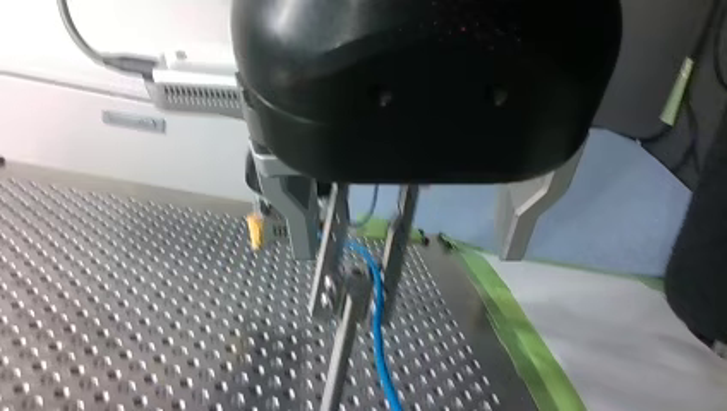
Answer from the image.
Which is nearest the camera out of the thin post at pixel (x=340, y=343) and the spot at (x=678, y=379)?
the thin post at pixel (x=340, y=343)
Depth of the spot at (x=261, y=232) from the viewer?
around 40.7 cm
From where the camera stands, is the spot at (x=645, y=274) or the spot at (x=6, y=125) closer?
the spot at (x=645, y=274)
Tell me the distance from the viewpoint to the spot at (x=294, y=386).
around 32.4 cm
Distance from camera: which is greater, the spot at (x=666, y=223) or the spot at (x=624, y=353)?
the spot at (x=666, y=223)
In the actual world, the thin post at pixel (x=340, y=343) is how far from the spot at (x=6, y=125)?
around 107.7 cm
